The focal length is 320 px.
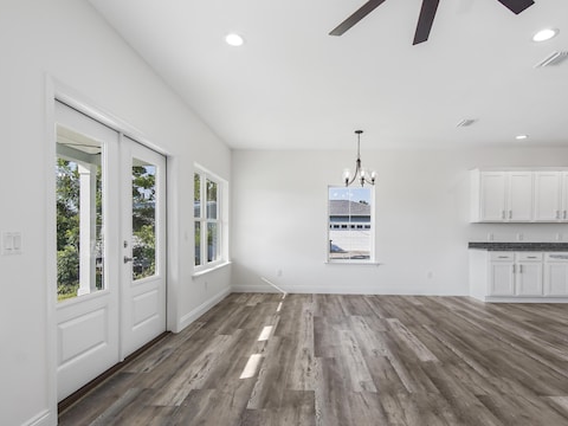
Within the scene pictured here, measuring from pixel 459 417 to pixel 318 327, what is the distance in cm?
201

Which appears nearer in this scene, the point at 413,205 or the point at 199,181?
the point at 199,181

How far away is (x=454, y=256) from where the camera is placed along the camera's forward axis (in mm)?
5604

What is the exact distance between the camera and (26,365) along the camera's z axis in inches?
70.7

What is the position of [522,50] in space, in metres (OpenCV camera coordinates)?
(1.96, -1.33, 2.46)

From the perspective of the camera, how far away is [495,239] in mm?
5487

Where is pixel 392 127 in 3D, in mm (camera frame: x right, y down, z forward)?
(1583, -1243, 4474)

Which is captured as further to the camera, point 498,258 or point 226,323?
point 498,258

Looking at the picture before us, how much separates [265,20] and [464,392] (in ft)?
10.1

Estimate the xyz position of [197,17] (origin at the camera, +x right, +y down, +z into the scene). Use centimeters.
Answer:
(-60, -137, 225)

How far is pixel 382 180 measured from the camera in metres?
5.78

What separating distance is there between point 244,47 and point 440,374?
3.15 meters

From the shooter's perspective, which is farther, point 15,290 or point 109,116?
point 109,116

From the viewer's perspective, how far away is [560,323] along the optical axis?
3.89 meters

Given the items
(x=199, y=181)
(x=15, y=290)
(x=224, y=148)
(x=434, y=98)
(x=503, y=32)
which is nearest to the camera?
(x=15, y=290)

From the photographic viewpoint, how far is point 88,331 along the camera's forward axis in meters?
2.43

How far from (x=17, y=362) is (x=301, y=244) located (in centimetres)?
449

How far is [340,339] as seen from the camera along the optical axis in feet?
11.2

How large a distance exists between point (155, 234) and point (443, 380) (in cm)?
305

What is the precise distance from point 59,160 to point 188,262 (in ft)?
6.61

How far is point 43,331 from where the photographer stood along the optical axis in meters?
1.90

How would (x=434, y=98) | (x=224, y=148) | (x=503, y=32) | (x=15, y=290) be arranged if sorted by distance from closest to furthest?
(x=15, y=290) < (x=503, y=32) < (x=434, y=98) < (x=224, y=148)

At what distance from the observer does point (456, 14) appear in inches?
81.9
